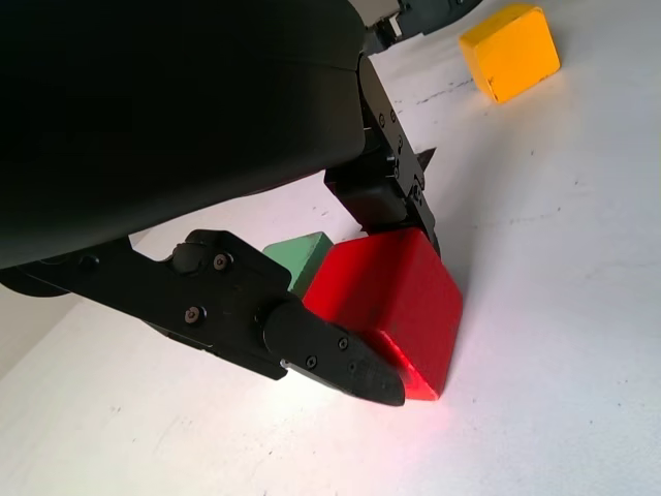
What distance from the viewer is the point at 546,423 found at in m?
0.134

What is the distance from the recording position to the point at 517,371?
150 millimetres

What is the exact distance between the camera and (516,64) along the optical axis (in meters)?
0.262

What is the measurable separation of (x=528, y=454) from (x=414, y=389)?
43 mm

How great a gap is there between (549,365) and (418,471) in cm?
6.2

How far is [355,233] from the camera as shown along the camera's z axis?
26.2cm

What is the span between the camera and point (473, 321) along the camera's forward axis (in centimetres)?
17.5

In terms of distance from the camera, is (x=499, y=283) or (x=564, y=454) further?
(x=499, y=283)

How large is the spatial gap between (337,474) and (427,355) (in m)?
0.063

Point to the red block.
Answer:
[388,305]

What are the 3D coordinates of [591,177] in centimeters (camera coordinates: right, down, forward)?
(12.5, -3.2, 19.2)

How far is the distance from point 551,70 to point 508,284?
172 millimetres

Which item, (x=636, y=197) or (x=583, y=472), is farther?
(x=636, y=197)

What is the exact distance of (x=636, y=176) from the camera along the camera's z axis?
0.586ft

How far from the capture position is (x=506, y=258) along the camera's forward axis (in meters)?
0.188

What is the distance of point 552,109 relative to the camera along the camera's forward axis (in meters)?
0.246

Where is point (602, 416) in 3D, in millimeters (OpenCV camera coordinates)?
(86, 54, 126)

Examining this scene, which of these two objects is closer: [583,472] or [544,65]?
[583,472]
